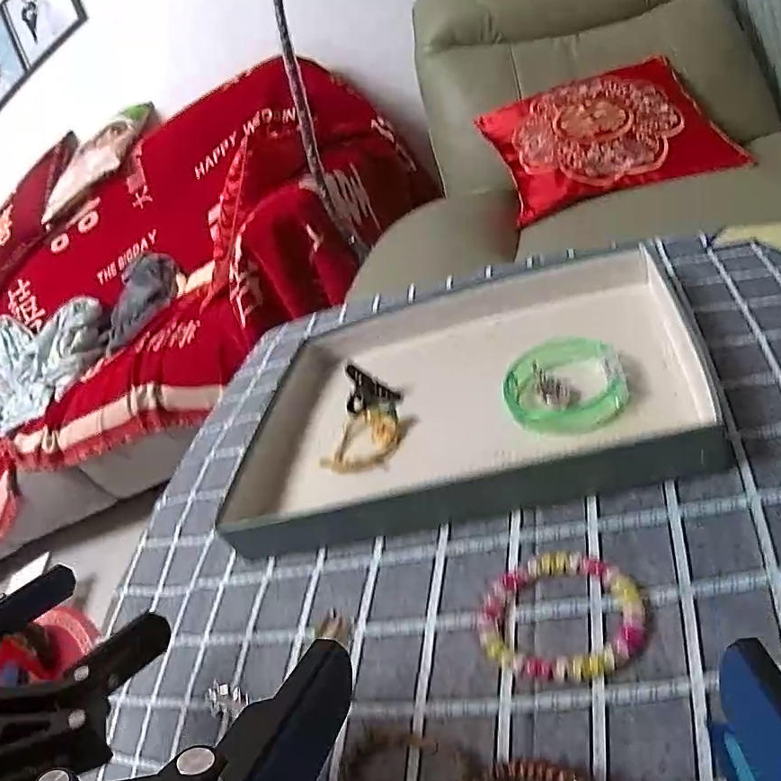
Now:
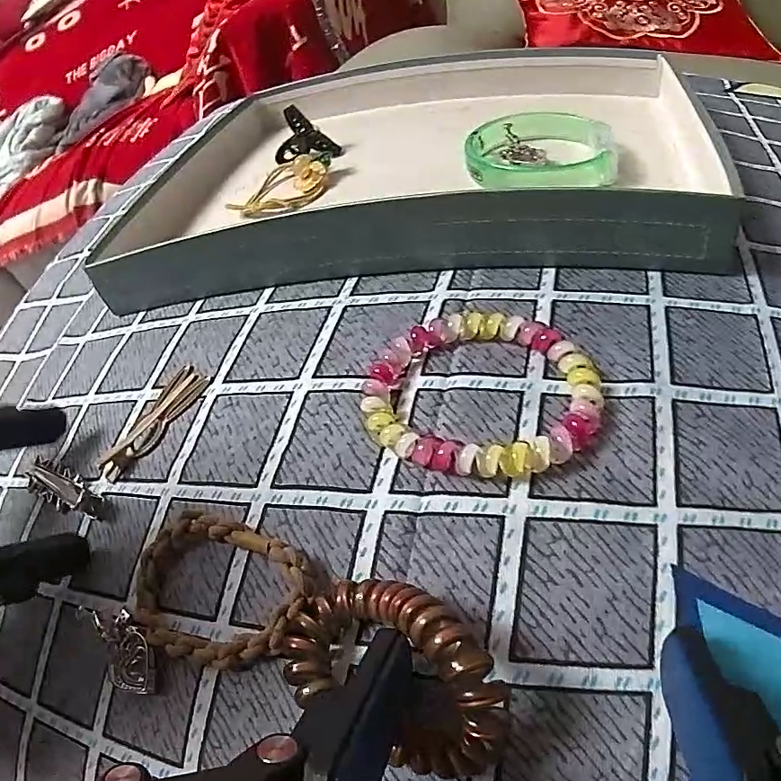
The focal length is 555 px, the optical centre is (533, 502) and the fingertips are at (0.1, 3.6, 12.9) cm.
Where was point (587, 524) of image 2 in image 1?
[645, 699]
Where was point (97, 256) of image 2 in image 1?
[225, 520]
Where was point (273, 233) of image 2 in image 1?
[377, 506]
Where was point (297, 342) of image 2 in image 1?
[416, 589]
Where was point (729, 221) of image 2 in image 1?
[719, 434]
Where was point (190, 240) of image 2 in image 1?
[311, 514]
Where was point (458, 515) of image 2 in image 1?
[561, 707]
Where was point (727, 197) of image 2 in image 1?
[715, 424]
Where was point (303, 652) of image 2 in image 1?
out of view
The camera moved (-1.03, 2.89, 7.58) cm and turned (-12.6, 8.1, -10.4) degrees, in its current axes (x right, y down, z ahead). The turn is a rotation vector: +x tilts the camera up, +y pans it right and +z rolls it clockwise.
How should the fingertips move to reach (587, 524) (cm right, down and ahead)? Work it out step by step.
Match in image 1: (645, 699)
Lens distortion: too large to triangulate
Depth by eye ≈ 14.2 cm
Right of the camera = (x - centre x) · depth / focal length = (587 - 533) · 14.2 / 555 = 1.4 cm
Down from the camera = (y - centre y) · depth / focal length = (524 - 502) · 14.2 / 555 = 0.6 cm
From the fingertips = (right, down, depth) - fingertips = (1.4, 0.6, 14.2) - (0.1, 3.6, 12.9) = (1.3, -3.0, 1.3) cm
If I closed now, would that point be between the fingertips? no
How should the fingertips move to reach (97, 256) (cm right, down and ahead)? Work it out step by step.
Match in image 1: (225, 520)
Lens distortion: too large to triangulate
Depth by eye ≈ 18.5 cm
Right of the camera ≈ -21.0 cm
Down from the camera ≈ -11.9 cm
From the fingertips = (right, down, depth) - fingertips = (-21.0, -11.9, 18.5) - (0.1, 3.6, 12.9) = (-21.1, -15.5, 5.6) cm
If I closed now, would that point be between the fingertips? no
